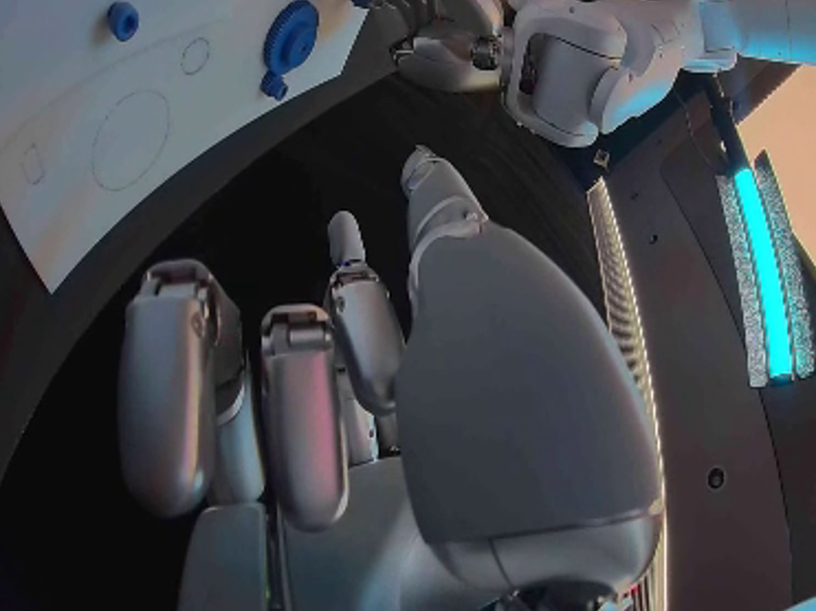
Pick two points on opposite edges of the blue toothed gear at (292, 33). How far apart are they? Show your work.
Real span ≈ 6.1 cm
Edge pixels: (272, 75), (309, 2)
Span in pixels = √((309 − 272)² + (75 − 2)²) = 82 px
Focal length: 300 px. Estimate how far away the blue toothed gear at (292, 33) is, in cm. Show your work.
Depth = focal length × real span ÷ span in pixels = 300 × 6.1 ÷ 82 = 22.3 cm
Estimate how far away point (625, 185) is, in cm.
214.0
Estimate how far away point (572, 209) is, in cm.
220.7
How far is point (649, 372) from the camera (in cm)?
130.0
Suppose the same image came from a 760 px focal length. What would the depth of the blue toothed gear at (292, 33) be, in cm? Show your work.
Depth = focal length × real span ÷ span in pixels = 760 × 6.1 ÷ 82 = 56.5 cm
